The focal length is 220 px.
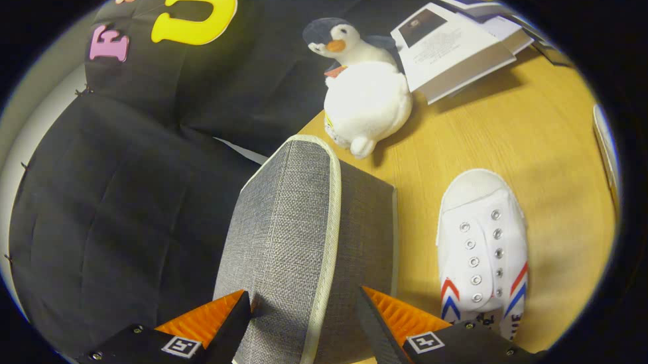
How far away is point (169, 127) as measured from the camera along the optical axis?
89.2 cm

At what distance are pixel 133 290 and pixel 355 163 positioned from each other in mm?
1035

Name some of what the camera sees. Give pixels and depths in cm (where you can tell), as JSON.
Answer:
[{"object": "wooden table", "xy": [509, 138]}, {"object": "plush penguin", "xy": [363, 91], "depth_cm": 29.9}, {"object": "white canvas shoe", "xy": [482, 244]}, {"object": "grey fabric storage box", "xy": [303, 244]}]

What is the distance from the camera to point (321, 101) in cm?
72.7

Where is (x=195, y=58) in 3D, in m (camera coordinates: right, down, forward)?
(-0.432, -0.533, 0.553)

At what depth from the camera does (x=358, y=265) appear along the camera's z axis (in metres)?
0.183

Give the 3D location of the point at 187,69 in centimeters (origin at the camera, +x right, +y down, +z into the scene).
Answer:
(-49.0, -51.8, 60.1)

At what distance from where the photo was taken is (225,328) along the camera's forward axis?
0.258 feet

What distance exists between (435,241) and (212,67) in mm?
852

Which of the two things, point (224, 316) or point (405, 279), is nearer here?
point (224, 316)

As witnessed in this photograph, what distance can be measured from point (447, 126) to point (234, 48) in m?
0.662

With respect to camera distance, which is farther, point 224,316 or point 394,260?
point 394,260

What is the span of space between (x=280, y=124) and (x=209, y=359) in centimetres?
91.6

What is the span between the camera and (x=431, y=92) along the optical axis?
0.803 feet

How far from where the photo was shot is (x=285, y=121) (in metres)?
0.854

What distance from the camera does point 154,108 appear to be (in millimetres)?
809

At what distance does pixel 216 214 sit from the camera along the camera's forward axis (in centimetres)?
92.7

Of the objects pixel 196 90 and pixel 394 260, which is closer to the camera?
pixel 394 260
